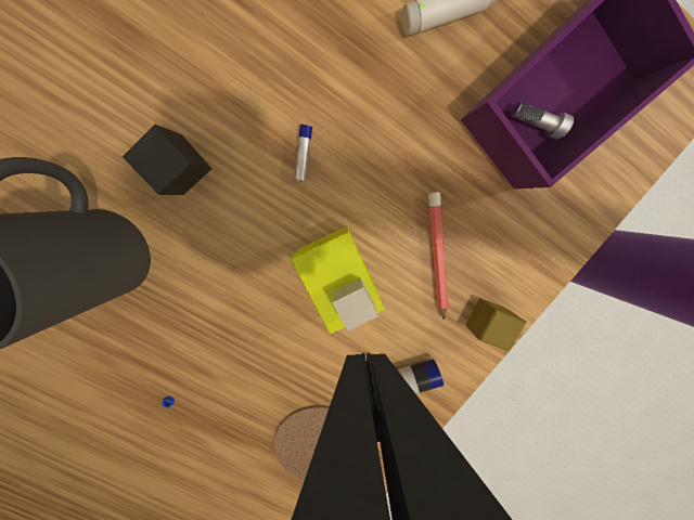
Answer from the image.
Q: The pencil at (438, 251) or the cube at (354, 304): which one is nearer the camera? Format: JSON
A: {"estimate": "cube"}
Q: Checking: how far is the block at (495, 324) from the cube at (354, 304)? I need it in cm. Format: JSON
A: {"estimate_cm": 13.6}
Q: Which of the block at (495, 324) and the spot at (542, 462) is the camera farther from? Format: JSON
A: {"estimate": "spot at (542, 462)"}
